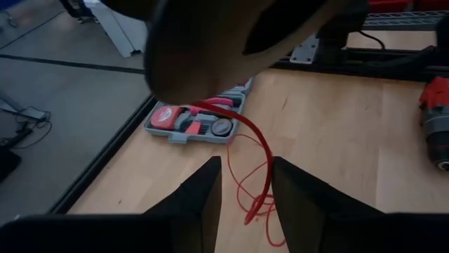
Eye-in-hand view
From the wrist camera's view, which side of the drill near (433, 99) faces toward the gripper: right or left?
Left.
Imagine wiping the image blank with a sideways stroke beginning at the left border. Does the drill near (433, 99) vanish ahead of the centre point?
No.
